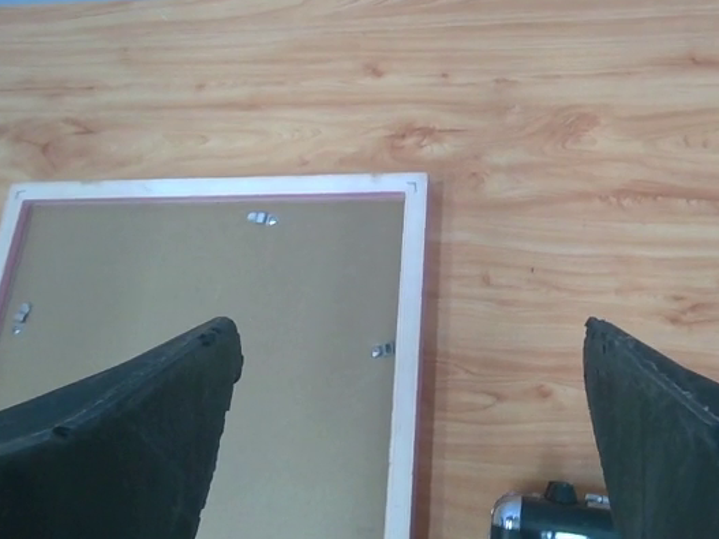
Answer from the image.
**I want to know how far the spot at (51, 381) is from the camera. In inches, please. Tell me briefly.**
17.9 in.

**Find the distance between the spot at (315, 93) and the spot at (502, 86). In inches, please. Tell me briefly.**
I'd say 5.9 in.

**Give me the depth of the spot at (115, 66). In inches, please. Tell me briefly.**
About 21.2 in.

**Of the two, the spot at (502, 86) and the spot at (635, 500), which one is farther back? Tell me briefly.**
The spot at (502, 86), it's more distant.

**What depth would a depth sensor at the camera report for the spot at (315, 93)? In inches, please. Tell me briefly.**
It's about 18.7 in away.

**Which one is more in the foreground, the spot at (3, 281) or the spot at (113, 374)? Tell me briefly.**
The spot at (113, 374), it seems.

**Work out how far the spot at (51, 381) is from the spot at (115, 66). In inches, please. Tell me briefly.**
approx 10.8 in

